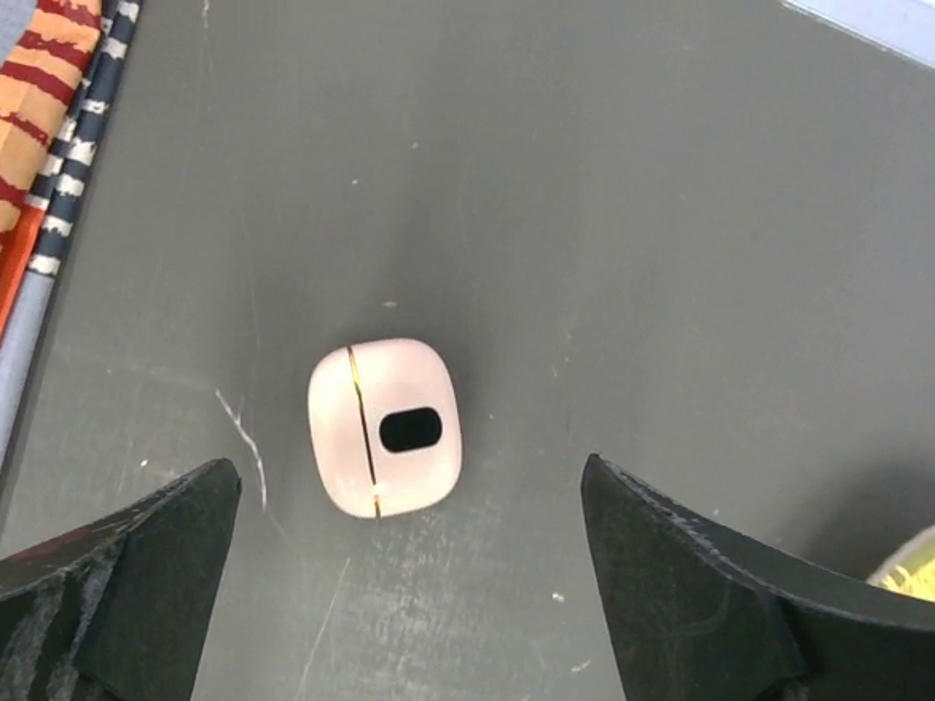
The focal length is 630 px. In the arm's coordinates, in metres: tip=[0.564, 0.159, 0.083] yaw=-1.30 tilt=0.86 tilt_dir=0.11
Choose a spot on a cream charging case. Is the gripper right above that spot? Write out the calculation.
Cream charging case: pixel (384, 422)
Where the gripper would land: (388, 452)
Error right in the image ≈ -0.002 m
Error up in the image ≈ 0.009 m
Image right, in the arm's axes = (cos(yaw), sin(yaw)) = (cos(-1.30), sin(-1.30)) = (0.267, -0.964)
Image up, in the arm's axes = (-sin(yaw), cos(yaw)) = (0.964, 0.267)
Move = error right × image right + error up × image up = -0.002 × (0.267, -0.964) + 0.009 × (0.964, 0.267) = (0.008, 0.004) m
New position = tip + move = (0.564, 0.159) + (0.008, 0.004) = (0.572, 0.163) m
Distance to move = √(0.008² + 0.004²) = 0.009 m
Lined up (within 0.02 m)? 0.009 < 0.02, so yes
